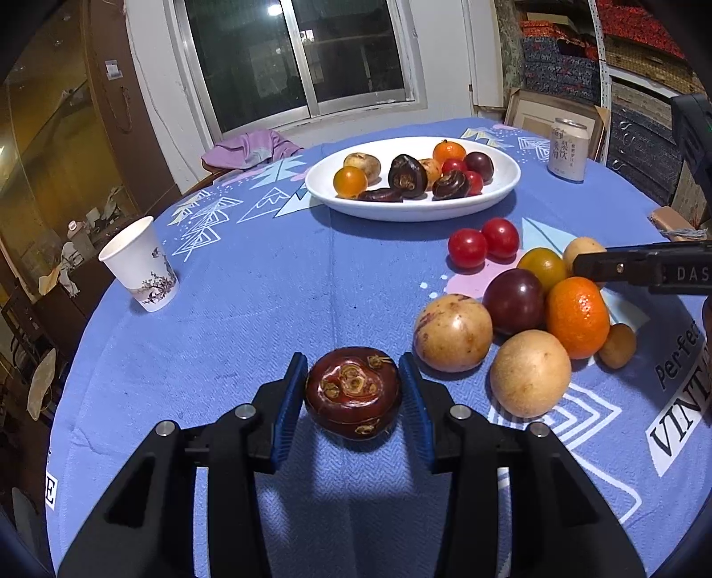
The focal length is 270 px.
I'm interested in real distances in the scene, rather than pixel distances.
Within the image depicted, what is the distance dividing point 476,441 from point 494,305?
9.4 cm

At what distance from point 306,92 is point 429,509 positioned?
1.560 m

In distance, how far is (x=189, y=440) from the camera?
6.6 centimetres

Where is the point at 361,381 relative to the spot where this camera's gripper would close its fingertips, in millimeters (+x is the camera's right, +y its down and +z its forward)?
(4, 0, -25)

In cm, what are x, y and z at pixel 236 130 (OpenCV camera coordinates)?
(-62.5, -88.4, 120.8)

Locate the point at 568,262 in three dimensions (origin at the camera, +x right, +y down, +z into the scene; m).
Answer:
(0.152, -0.021, 0.147)

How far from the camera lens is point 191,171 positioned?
3.790ft

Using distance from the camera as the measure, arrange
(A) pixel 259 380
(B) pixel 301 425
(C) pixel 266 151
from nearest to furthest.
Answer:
(B) pixel 301 425, (A) pixel 259 380, (C) pixel 266 151

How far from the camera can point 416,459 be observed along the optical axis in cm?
11.2

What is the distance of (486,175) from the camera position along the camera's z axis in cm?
26.5

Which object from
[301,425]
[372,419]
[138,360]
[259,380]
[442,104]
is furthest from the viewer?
[442,104]

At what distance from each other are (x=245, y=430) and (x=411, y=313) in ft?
0.436

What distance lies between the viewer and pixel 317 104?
1.186 metres

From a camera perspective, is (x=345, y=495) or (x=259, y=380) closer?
(x=345, y=495)

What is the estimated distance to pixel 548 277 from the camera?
139 mm

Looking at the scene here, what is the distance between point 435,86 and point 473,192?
1358mm

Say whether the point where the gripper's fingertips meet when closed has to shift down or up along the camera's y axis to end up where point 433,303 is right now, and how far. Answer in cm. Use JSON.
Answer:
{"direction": "up", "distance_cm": 2.9}

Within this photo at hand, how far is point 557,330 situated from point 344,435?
0.119 meters

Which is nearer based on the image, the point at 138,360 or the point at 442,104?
the point at 138,360

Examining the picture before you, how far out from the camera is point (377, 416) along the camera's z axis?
0.331 ft

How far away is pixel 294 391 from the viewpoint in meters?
0.094

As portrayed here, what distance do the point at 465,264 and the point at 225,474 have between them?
18.8 cm

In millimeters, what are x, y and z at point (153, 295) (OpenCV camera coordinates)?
(-206, 3, 230)

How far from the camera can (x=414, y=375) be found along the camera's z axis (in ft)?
0.326

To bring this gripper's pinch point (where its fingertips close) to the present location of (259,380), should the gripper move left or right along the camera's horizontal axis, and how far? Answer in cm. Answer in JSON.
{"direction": "left", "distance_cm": 5.8}

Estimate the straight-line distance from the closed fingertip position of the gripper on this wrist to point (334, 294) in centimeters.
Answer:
8.3

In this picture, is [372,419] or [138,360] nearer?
[372,419]
